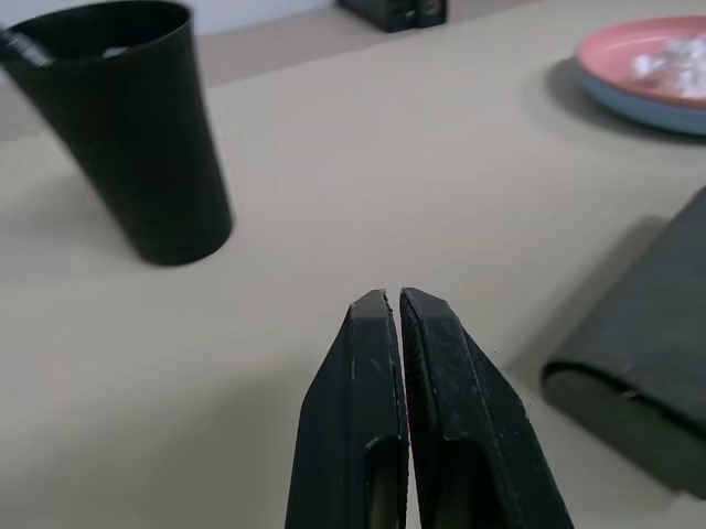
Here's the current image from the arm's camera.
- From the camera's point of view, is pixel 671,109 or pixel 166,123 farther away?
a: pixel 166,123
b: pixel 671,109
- b
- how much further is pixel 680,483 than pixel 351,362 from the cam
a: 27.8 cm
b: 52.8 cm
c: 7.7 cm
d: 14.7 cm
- c
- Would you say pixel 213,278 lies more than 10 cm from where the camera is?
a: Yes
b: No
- a
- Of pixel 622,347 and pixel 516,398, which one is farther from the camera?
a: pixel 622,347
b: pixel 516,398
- a
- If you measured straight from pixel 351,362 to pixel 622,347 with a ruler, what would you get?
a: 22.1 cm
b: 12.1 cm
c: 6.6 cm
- b
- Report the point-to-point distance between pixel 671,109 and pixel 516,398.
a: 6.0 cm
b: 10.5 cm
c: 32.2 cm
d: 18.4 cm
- c
